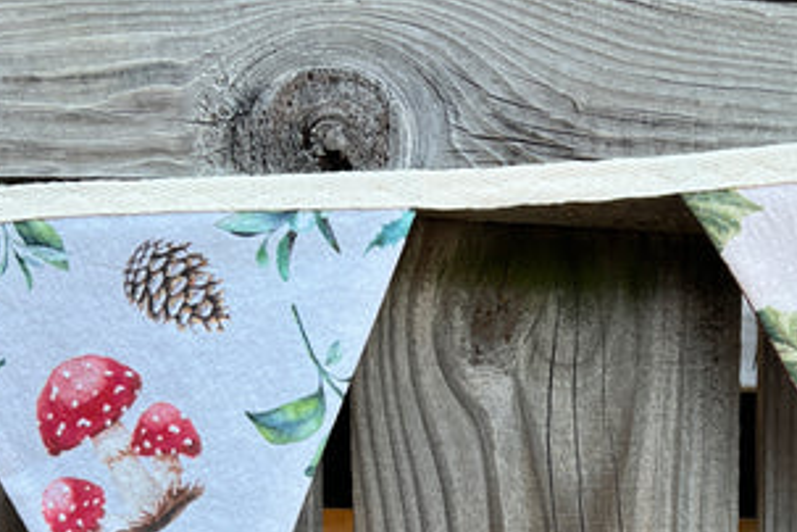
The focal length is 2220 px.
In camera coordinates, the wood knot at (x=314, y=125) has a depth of 0.822 m.
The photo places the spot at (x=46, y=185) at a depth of 0.801 m.
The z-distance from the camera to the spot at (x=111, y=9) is 0.811 m.
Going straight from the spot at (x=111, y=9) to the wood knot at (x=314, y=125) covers 0.084 m.
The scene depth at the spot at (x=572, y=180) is 0.818 m.
